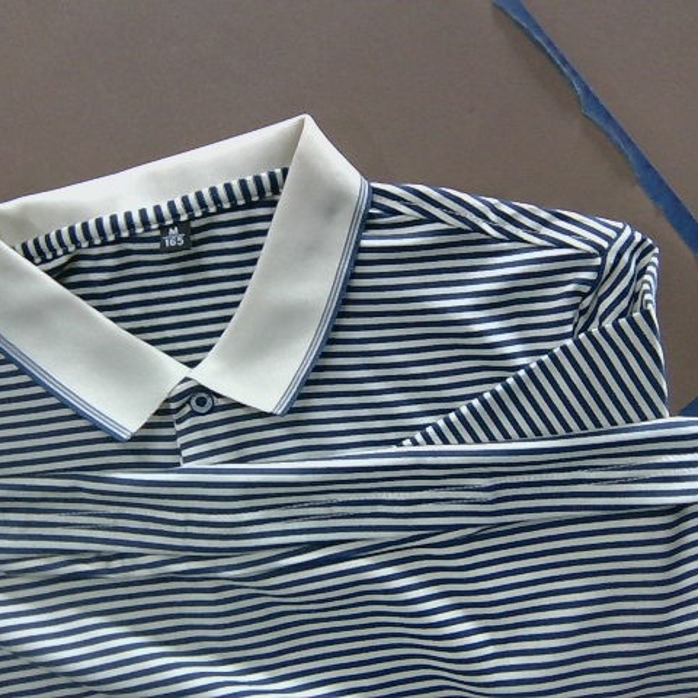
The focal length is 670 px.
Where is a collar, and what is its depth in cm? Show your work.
Pixel: (111, 377)
Edge pixels: (0, 349), (357, 244)
Apparent size = √((357 - 0)² + (349 - 244)²) = 372 px
True size ≈ 16.9 cm
Distance from the camera = focal length · true size / apparent size = 670 · 16.9 / 372 = 30.4 cm
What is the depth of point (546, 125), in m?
0.31
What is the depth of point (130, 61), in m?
0.31
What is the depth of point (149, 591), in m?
0.32
